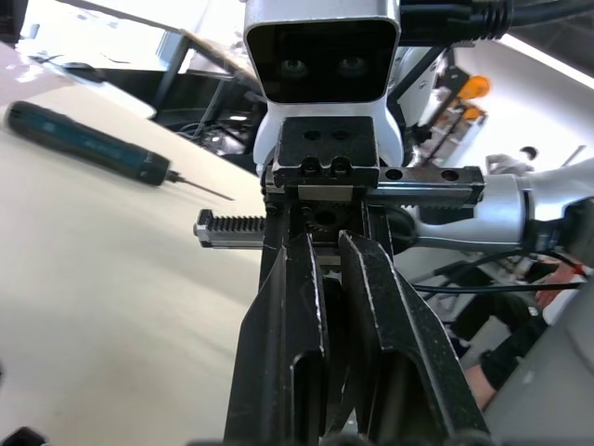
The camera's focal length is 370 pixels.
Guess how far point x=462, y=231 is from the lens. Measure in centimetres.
31.1cm or so.
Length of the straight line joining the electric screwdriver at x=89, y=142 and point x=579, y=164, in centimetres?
My estimate is 46.5cm.
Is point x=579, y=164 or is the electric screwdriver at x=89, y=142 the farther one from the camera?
The electric screwdriver at x=89, y=142 is deeper.
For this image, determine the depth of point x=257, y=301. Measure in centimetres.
Depth: 6.9cm.
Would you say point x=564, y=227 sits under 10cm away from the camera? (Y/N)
N
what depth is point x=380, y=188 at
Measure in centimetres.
Roughly 12.8cm from the viewpoint.
